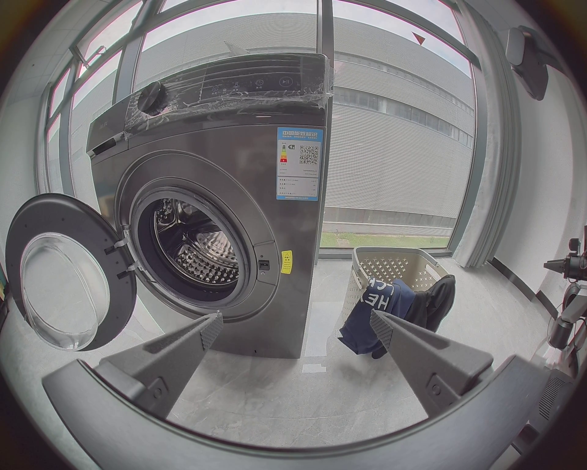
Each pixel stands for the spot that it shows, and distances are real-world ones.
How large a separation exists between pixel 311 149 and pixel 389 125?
3.478ft

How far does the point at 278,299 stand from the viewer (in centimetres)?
35.3

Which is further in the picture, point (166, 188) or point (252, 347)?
point (252, 347)

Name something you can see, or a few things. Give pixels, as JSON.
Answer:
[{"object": "steel drum", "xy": [196, 247]}]

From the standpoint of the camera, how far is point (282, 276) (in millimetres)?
321

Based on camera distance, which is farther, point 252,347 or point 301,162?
point 252,347

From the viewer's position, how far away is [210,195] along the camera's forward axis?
25.5cm

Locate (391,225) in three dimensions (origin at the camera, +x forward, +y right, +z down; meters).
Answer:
(1.164, 0.772, -0.074)

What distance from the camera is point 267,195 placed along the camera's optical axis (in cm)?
24.8

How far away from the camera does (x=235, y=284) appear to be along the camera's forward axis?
0.42 m

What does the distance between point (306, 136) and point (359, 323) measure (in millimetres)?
506

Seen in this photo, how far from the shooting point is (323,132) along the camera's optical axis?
0.21 meters

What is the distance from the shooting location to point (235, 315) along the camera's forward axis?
0.39m

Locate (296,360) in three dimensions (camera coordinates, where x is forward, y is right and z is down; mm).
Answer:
(522, 4, 485)

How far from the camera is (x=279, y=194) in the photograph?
248 millimetres

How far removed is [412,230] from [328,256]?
31.01 inches

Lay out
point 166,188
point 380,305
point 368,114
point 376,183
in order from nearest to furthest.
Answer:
point 166,188 → point 380,305 → point 368,114 → point 376,183

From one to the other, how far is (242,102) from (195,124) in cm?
8.3
